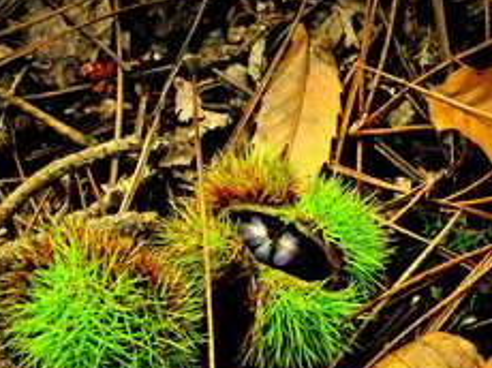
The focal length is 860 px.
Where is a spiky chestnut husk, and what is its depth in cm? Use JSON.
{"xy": [274, 292], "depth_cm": 24.0}
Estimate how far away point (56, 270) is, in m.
0.226
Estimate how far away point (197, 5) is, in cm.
29.1
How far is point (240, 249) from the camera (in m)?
0.246
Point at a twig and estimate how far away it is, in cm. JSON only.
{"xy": [33, 191], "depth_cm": 25.3}
